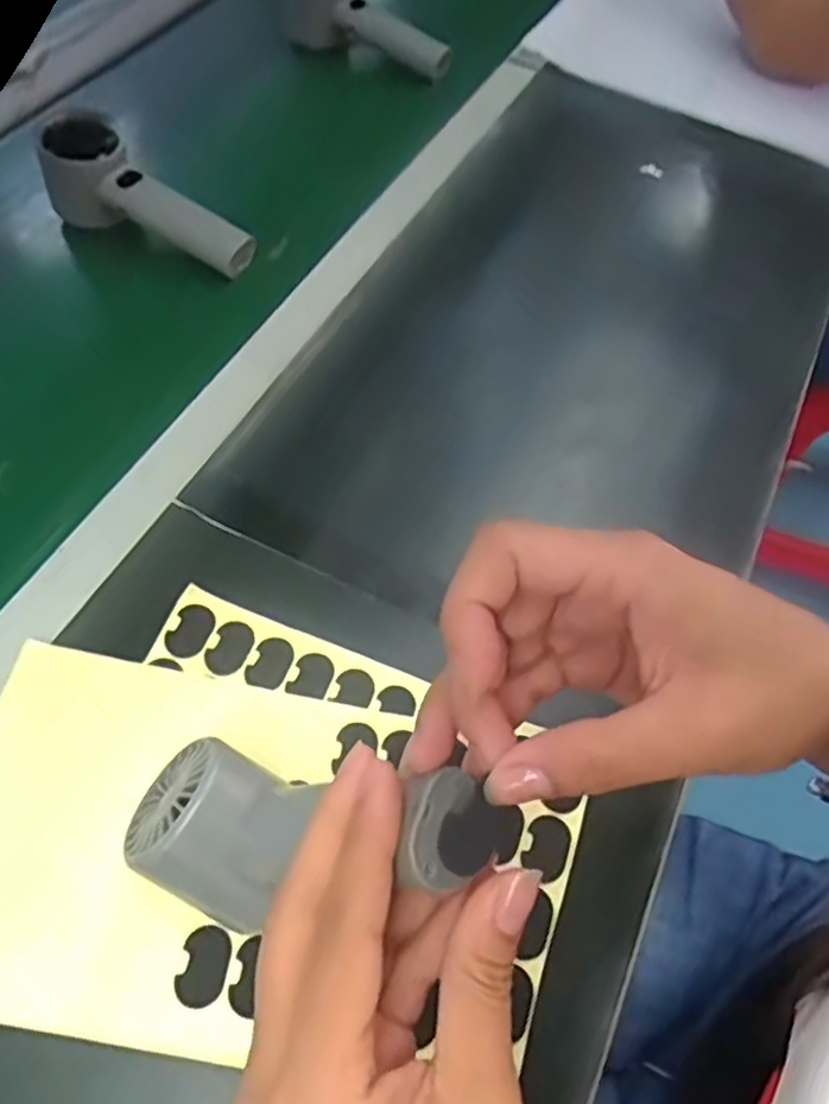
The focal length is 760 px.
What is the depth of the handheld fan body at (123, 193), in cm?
50.7
